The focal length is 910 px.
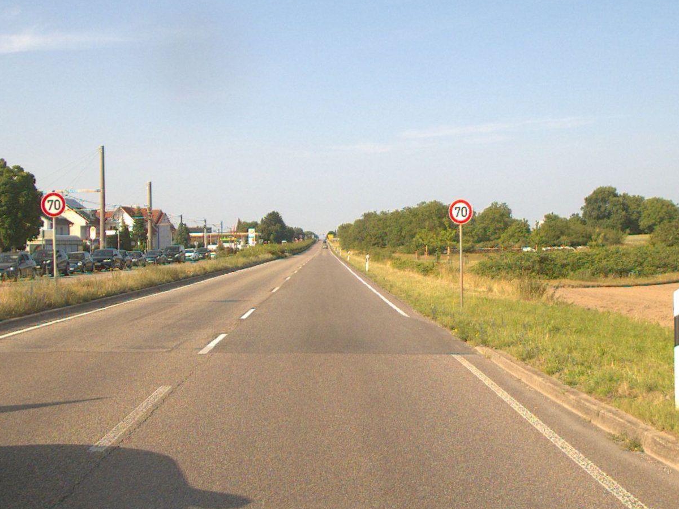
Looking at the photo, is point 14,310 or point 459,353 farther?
point 14,310

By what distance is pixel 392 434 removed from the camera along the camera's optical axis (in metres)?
7.69

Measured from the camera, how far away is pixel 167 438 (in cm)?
750

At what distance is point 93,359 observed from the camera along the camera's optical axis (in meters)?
12.5

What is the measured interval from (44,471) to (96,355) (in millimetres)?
6789

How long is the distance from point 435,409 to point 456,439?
1.43 m

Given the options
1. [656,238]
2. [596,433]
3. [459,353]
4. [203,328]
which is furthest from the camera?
[656,238]

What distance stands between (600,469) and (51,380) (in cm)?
647

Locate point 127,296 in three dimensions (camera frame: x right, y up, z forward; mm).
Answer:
(-6143, -1156, 26585)

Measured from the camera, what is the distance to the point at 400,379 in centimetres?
1084

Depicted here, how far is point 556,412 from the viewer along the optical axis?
873 cm

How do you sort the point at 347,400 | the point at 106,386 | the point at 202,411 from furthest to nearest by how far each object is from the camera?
1. the point at 106,386
2. the point at 347,400
3. the point at 202,411

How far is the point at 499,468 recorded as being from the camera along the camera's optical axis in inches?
257

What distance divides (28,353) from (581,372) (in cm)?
779

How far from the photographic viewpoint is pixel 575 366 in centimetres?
1056

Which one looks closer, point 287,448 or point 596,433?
point 287,448

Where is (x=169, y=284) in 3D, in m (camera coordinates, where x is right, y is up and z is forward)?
(-6.36, -1.06, 34.31)

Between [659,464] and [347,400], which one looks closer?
[659,464]

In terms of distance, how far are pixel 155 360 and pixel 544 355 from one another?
5126mm

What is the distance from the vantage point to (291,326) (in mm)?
18239

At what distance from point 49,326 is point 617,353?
10854 mm

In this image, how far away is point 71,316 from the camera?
65.3 feet

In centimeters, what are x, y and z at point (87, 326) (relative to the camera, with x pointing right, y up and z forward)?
(-481, -130, 1753)
